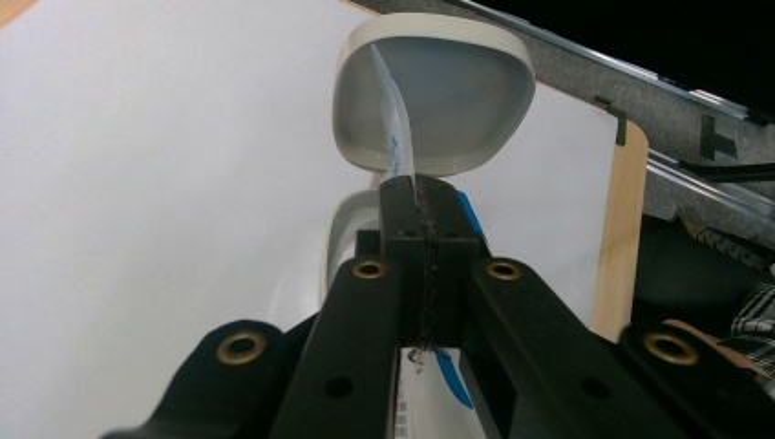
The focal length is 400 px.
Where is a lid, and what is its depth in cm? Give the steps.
Location: (456, 59)
Edges: (335, 85), (529, 104)
Apparent span = sqrt((529 - 335)**2 + (104 - 85)**2) = 195 px
Physical span ~ 7.4 cm
Depth = focal length * physical span / apparent span = 400 * 7.4 / 195 = 15.2 cm
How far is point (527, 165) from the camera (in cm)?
34.4
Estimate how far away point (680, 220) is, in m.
0.37
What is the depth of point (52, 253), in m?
0.25
